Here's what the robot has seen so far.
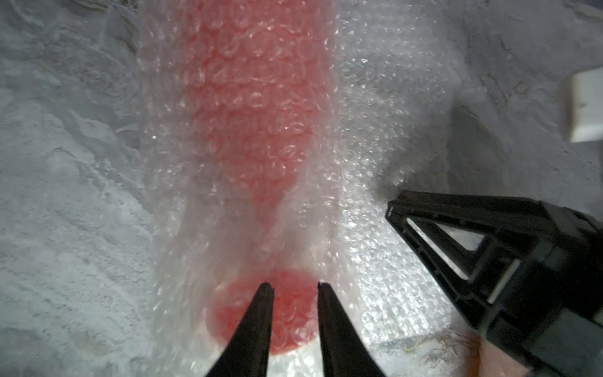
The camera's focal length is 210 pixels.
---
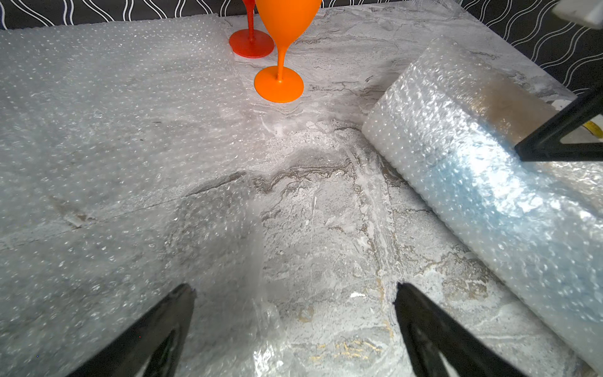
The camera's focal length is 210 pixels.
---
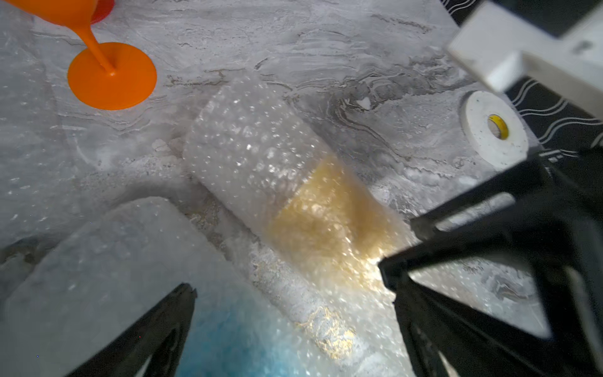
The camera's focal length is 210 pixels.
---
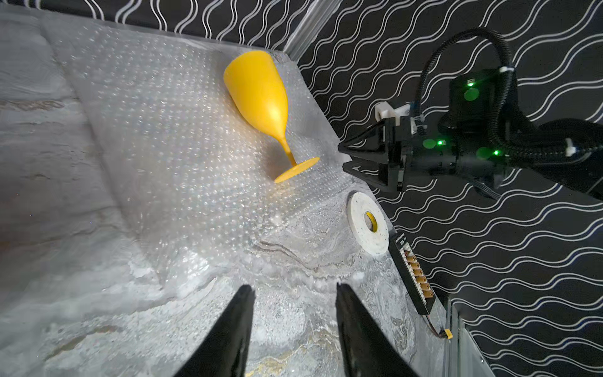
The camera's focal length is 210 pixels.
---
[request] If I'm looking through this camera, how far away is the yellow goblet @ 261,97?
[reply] The yellow goblet @ 261,97 sits about 309 millimetres away.
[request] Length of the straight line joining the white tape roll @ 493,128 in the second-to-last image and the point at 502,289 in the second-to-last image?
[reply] Somewhere around 238 millimetres.
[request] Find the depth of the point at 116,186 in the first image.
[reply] The camera is 145 millimetres from the point at 116,186 in the first image.
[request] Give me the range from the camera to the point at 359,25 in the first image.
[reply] About 172 millimetres from the camera.
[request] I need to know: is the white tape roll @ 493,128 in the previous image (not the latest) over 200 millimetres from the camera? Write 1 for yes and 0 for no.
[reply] 1
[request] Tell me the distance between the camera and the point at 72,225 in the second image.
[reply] 195 millimetres or so.
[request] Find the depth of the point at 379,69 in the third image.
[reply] The point at 379,69 in the third image sits about 315 millimetres away.
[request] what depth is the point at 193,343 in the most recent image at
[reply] Around 188 millimetres.
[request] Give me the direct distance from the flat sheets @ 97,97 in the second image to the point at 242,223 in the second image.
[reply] Around 240 millimetres.
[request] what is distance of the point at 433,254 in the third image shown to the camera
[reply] About 92 millimetres from the camera.
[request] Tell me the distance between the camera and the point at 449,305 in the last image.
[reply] Its depth is about 532 millimetres.
